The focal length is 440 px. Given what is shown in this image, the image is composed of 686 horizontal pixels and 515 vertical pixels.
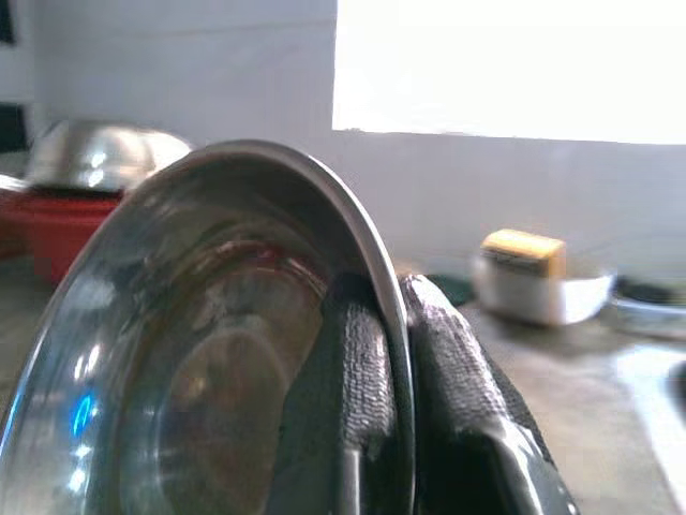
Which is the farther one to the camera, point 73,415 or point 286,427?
point 73,415

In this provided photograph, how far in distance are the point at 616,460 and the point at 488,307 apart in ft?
0.766

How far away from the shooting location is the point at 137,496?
0.149 metres

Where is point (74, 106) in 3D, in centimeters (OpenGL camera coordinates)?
(-55.6, 29.8, -89.1)

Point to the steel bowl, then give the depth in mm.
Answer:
[213,354], 158 mm

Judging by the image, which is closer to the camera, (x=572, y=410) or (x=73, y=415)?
(x=73, y=415)

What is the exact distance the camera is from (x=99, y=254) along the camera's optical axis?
6.32 inches

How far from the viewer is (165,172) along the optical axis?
14.7cm

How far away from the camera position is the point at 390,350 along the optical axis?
0.236ft

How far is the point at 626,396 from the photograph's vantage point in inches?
12.24

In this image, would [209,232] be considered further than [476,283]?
No

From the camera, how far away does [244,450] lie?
13.9 centimetres

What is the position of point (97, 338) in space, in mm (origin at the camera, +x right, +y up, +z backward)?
(-95, -33, -165)

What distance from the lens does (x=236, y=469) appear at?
13.8 cm

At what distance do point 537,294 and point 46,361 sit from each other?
0.412 metres

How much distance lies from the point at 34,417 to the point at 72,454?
0.018m

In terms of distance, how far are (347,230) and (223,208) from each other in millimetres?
74

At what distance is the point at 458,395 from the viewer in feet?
0.199
